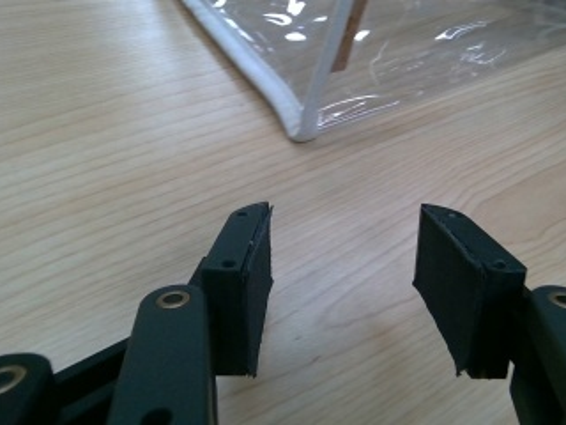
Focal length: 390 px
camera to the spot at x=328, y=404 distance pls ~10.3 cm.
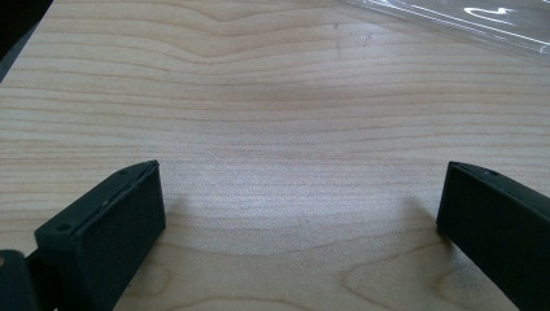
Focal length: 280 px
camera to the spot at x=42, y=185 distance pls ~10.1 cm.
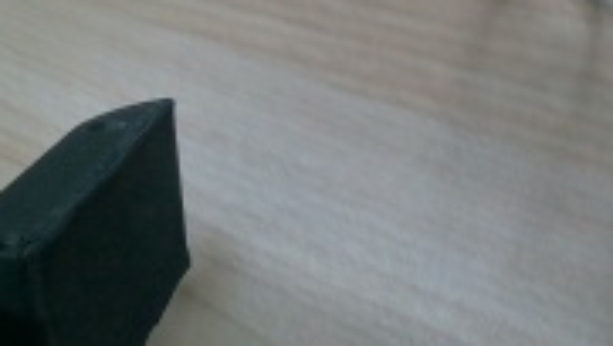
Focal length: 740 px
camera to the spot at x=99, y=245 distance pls ~7.6 cm.
